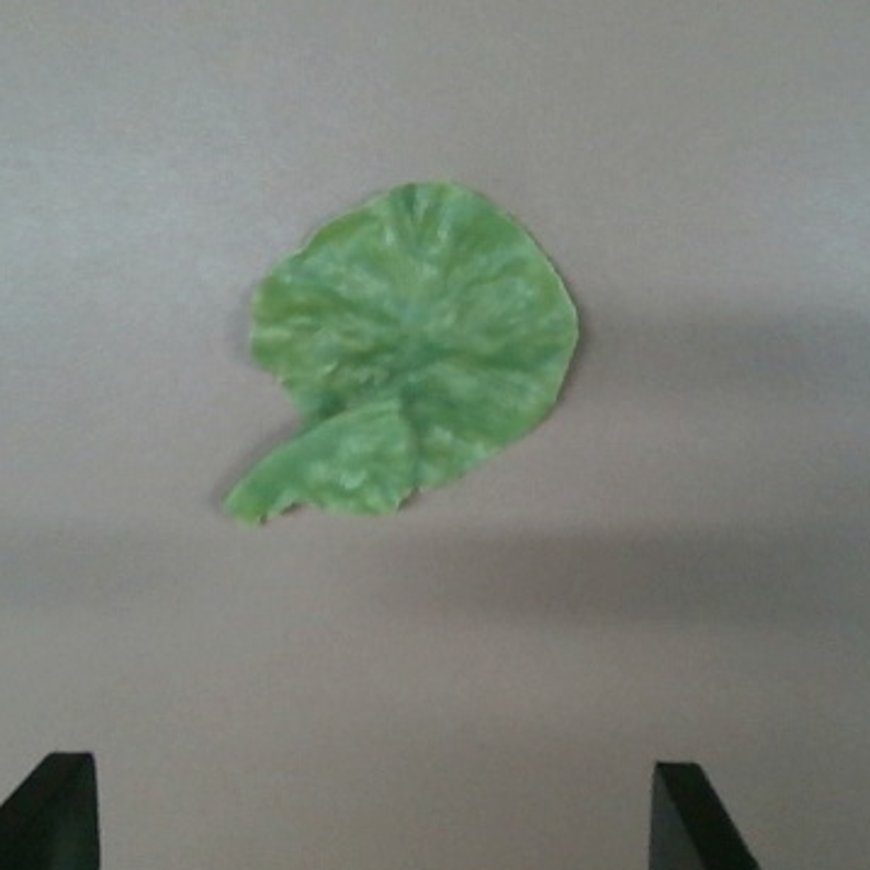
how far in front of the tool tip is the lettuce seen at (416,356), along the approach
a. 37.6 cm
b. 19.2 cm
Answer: b. 19.2 cm
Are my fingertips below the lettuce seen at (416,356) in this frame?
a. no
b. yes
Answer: b. yes
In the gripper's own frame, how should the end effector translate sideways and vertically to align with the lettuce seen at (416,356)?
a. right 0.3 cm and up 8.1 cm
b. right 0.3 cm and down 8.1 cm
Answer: a. right 0.3 cm and up 8.1 cm
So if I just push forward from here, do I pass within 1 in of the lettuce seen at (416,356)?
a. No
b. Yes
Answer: a. No
